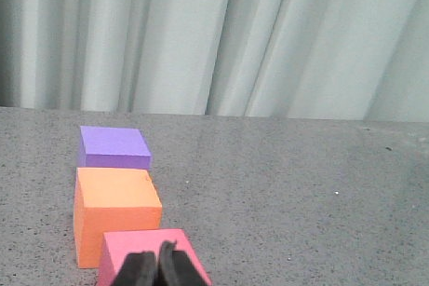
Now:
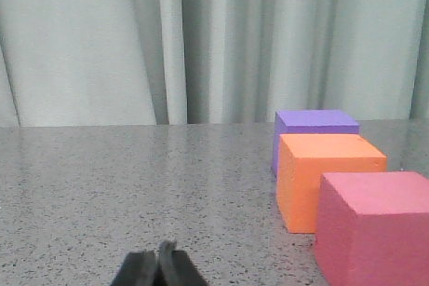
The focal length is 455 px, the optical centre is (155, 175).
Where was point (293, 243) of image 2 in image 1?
[80, 282]
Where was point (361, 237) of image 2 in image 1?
out of view
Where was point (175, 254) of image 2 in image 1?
on the gripper
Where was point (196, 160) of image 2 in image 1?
[0, 165]
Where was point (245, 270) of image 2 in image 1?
out of view
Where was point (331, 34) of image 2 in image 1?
[144, 28]
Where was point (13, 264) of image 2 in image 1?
out of view
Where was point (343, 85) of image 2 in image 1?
[152, 78]
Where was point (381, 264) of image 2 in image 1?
out of view
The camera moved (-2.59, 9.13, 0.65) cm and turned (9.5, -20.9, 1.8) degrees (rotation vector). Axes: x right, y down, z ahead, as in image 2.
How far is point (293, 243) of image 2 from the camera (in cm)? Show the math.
Same point in image 1: (80, 282)
Lens distortion: small
Corrected for the turn = (80, 282) rotated by (-9.5, 20.9, -1.8) degrees = (254, 368)
Shift in y = 368 - 243 = 125 px
Pixels from centre = 368 - 175 = 193 px
Depth = (focal length × move down - pixels from centre × move ahead) / shift = (455 × 9.13 - 193 × 0.65) / 125 = (4154.15 - 125.45) / 125 = 4028.7 / 125 = 32.2 cm
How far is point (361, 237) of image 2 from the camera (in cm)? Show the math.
Same point in image 1: out of view, so can't triangulate
Depth by eye ≈ 23.8 cm
